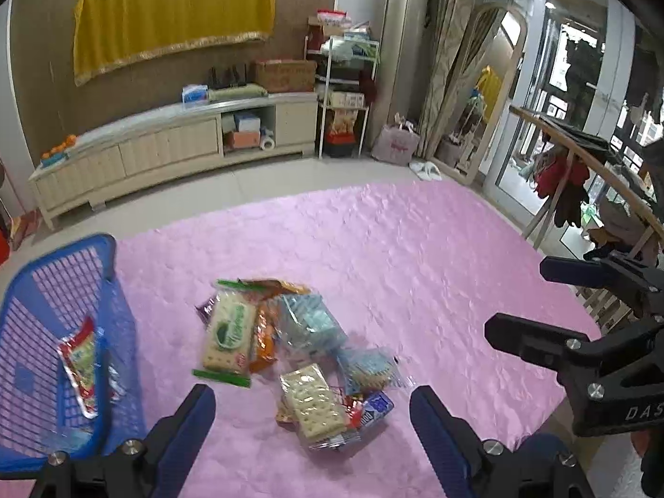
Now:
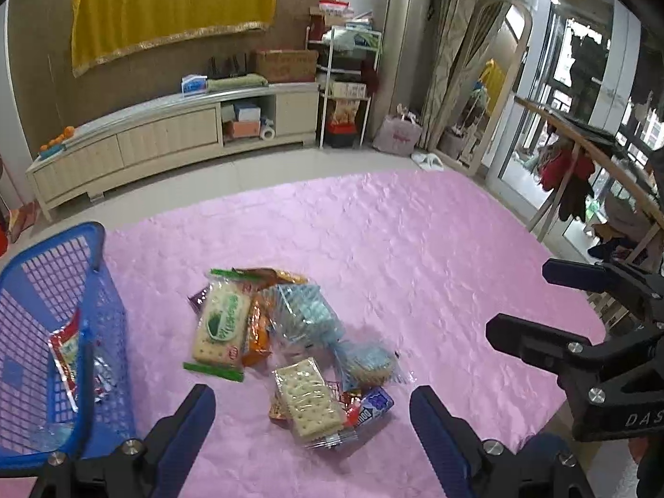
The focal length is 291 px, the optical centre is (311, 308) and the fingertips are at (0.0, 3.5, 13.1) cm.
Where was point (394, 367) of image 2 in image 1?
[394, 372]
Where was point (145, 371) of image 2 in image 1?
[155, 378]
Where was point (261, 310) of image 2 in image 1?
[266, 319]
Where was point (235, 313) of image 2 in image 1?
[242, 322]
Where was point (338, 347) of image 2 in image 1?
[341, 354]
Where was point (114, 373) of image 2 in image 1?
[126, 380]
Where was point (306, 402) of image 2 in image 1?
[311, 405]
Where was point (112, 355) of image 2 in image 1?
[125, 363]
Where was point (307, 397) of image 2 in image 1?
[311, 401]
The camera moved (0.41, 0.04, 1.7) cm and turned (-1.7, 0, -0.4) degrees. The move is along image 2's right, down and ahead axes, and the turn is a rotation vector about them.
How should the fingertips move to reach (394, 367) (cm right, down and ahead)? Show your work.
Match in image 1: (394, 372)
Lens distortion: small
Without the rotation = (394, 372) rotated by (1.7, 0, 0.4) degrees = (393, 364)
Parallax in y = 364 - 367 = -3 px, too small to triangulate
Estimated depth ~ 29.0 cm
Right of the camera ~ 8.7 cm
Down from the camera ~ 6.2 cm
From the fingertips = (right, down, depth) - fingertips = (8.7, 6.2, 29.0) - (0.0, 3.5, 13.1) = (8.7, 2.7, 15.9) cm
Is that point where the fingertips would close? no
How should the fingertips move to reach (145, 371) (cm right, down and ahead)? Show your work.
Match in image 1: (155, 378)
Lens distortion: too large to triangulate
Estimated depth ~ 29.1 cm
Right of the camera ~ -19.1 cm
Down from the camera ~ 7.3 cm
From the fingertips = (right, down, depth) - fingertips = (-19.1, 7.3, 29.1) - (0.0, 3.5, 13.1) = (-19.1, 3.8, 16.0) cm
Is that point where the fingertips would close? no
